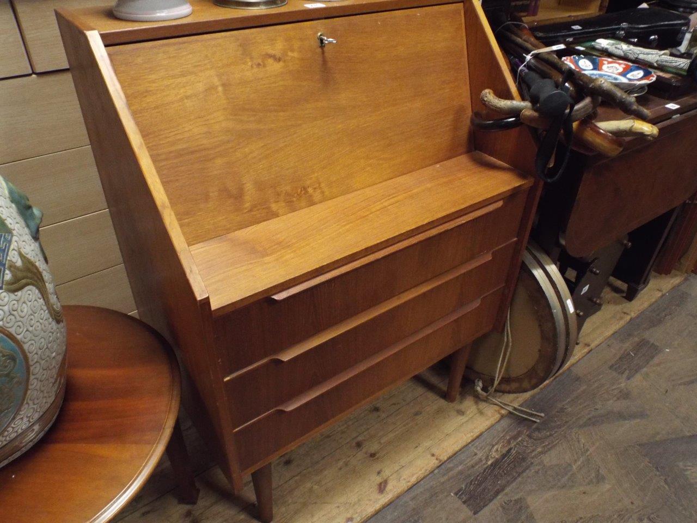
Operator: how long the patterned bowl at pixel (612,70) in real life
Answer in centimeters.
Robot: 26
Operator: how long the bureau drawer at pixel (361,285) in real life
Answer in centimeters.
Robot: 74
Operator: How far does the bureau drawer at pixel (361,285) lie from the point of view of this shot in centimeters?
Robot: 160
